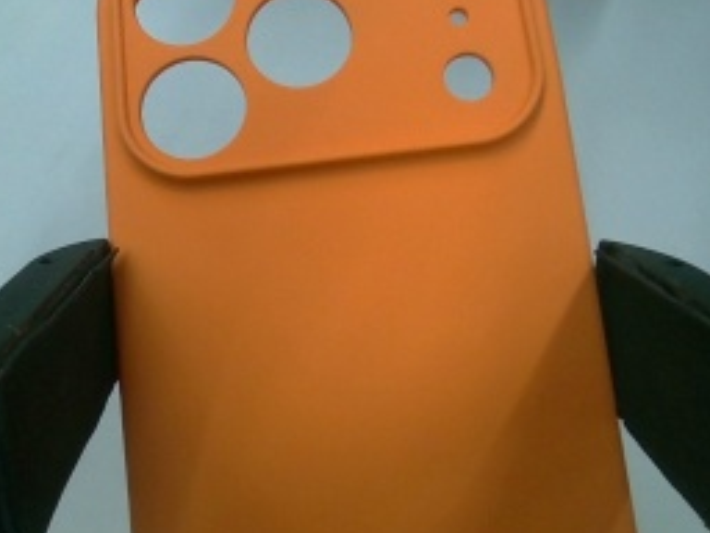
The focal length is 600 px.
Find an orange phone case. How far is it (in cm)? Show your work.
Position in the image: (370, 415)
Opposite edges: (117, 266), (584, 230)
Size in the image = sqrt((584 - 117)**2 + (266 - 230)**2) = 468 px
True size ~ 6.7 cm
Distance from the camera = focal length * true size / size in the image = 600 * 6.7 / 468 = 8.6 cm
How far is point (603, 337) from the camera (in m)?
0.083
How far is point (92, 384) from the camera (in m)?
0.081
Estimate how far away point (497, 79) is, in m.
0.086
